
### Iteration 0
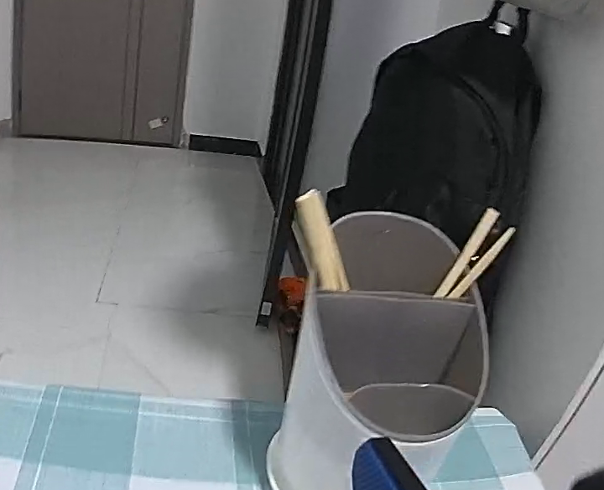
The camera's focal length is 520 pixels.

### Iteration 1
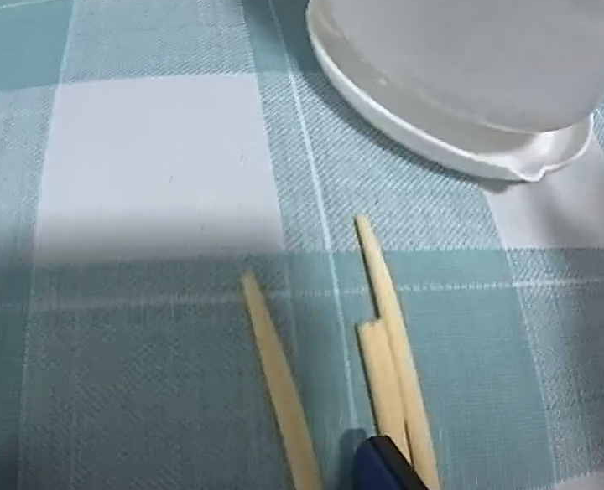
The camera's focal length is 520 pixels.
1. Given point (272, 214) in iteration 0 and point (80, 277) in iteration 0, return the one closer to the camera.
Point (80, 277) in iteration 0 is closer.
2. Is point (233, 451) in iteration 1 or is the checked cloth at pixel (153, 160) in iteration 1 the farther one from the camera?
The checked cloth at pixel (153, 160) in iteration 1 sits farther back.
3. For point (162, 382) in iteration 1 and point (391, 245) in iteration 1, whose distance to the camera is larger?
Point (391, 245) in iteration 1.
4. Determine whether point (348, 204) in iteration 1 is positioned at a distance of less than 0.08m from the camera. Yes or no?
No
